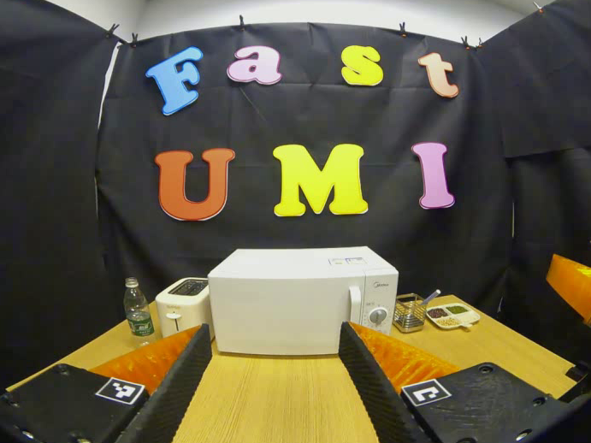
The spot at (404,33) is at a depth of 36.9 inches.
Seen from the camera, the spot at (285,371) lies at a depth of 19.8 inches.
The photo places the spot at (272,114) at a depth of 37.7 inches.
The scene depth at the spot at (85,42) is 24.4 inches.
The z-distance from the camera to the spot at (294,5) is 37.8 inches.
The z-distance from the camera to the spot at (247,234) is 37.9 inches.
